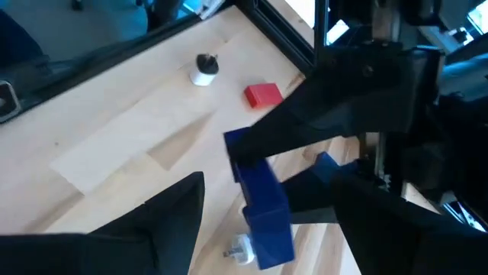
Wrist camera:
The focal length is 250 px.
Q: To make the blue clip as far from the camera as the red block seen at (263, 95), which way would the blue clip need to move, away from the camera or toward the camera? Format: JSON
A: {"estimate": "away from the camera"}
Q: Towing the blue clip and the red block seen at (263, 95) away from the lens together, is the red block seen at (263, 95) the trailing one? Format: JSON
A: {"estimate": "no"}
